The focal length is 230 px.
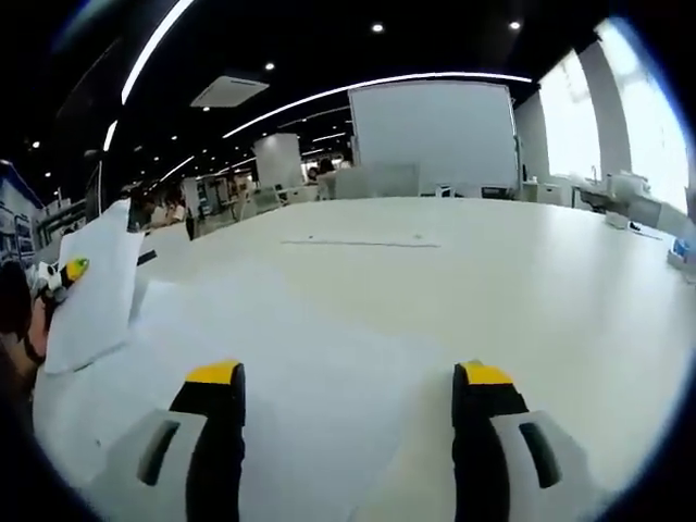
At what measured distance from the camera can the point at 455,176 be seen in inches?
40.62

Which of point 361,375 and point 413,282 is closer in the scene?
point 361,375

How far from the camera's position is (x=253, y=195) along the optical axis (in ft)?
10.377

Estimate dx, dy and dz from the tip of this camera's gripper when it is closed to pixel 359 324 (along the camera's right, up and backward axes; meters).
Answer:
(-0.003, 0.008, -0.048)

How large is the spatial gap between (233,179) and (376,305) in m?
6.046

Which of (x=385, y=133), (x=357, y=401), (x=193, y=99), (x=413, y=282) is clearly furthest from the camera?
(x=193, y=99)

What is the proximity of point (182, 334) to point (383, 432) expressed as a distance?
19.8 centimetres

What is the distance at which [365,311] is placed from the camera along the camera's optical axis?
0.192 metres

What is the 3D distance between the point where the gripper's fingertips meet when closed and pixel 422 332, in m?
0.052

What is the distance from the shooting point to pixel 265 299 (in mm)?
229

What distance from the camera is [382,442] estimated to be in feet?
0.273

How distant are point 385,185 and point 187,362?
3.297 ft

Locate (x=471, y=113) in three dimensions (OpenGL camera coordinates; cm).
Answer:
(63.5, 77.8, -86.7)

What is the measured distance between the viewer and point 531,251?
25.4 cm

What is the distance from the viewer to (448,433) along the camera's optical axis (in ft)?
0.261

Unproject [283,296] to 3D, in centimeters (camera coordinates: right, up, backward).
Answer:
(-6.8, -3.4, -23.2)

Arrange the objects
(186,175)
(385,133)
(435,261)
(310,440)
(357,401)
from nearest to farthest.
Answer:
(310,440) < (357,401) < (435,261) < (385,133) < (186,175)

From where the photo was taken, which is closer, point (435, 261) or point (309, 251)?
point (435, 261)

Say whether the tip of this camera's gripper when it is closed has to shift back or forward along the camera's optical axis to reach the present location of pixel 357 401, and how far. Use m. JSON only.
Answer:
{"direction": "back", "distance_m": 0.019}

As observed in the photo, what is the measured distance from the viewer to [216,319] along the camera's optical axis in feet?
0.650

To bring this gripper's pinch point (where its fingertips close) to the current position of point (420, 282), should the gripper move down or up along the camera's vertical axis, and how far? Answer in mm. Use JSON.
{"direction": "up", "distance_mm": 37}

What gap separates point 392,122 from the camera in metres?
1.008

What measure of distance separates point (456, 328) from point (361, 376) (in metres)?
0.079

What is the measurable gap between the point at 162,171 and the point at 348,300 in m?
6.777

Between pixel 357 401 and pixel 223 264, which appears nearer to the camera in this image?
pixel 357 401

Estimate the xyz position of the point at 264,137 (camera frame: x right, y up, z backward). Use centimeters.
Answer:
(-222.8, 337.7, -514.6)

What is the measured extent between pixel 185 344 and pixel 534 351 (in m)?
0.279
